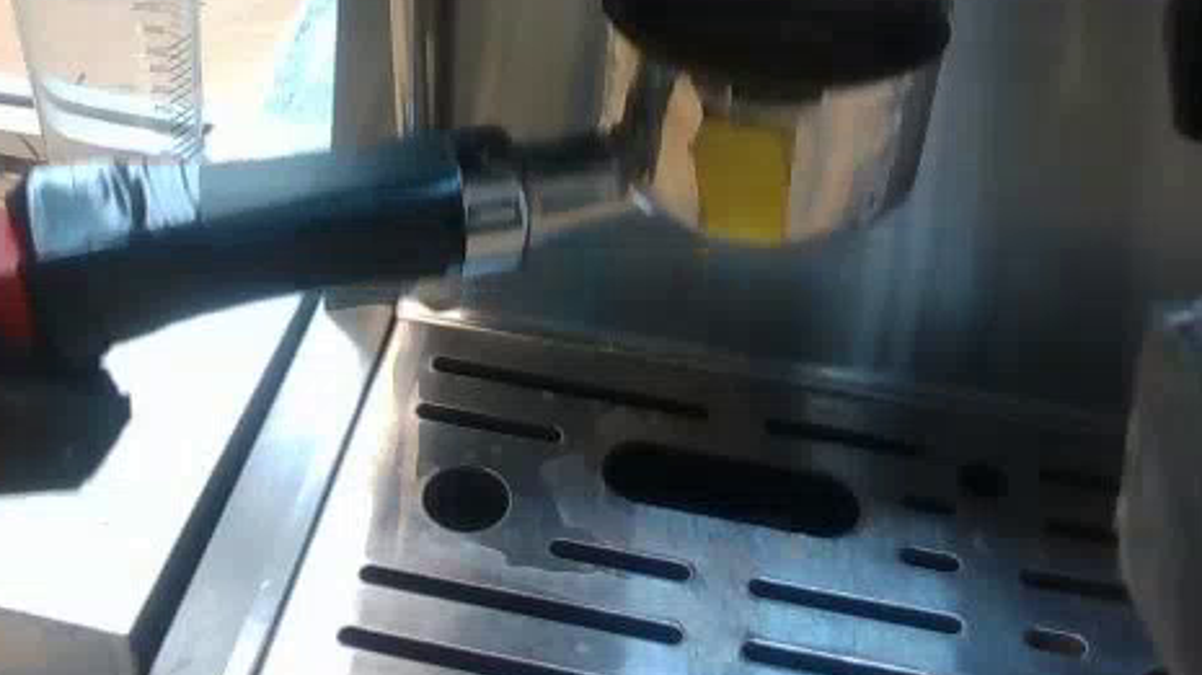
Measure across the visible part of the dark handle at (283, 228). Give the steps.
Real size ≈ 7.1 cm
Opposite edges: (26, 270), (460, 200)
Size in pixels = √((460 − 26)² + (270 − 200)²) = 440 px
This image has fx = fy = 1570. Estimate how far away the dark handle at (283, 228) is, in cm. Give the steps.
Distance = focal length × real size / size in pixels = 1570 × 7.1 / 440 = 25.3 cm
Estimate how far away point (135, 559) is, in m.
0.334
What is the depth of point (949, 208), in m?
0.345
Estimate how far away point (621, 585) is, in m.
0.324
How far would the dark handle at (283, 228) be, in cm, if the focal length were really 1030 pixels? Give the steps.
Distance = focal length × real size / size in pixels = 1030 × 7.1 / 440 = 16.6 cm
